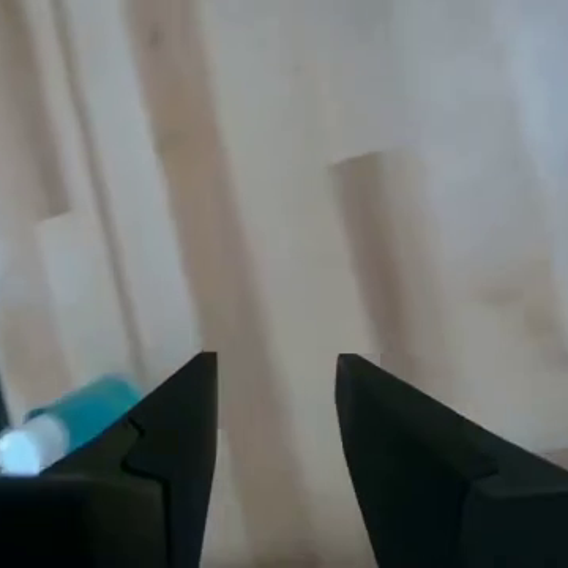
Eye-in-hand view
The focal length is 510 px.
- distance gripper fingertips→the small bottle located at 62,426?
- 15.6 cm
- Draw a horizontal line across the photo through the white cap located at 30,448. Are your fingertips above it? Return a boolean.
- true
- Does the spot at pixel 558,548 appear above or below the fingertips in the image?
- below
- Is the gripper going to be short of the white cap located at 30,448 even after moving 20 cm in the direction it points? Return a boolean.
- false
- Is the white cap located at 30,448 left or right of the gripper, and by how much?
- left 9.6 cm
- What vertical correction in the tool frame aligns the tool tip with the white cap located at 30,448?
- down 8.8 cm
